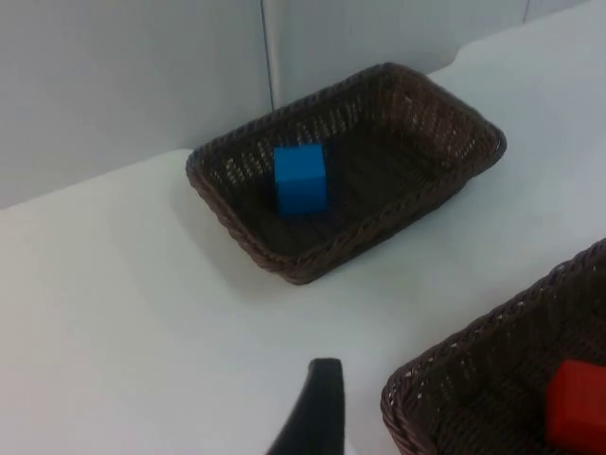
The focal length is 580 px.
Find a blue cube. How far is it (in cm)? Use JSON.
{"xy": [299, 171], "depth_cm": 57.1}
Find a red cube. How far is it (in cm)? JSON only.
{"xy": [575, 424], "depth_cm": 41.8}
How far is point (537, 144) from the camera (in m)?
0.687
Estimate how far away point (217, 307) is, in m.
0.559
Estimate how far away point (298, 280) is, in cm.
55.4
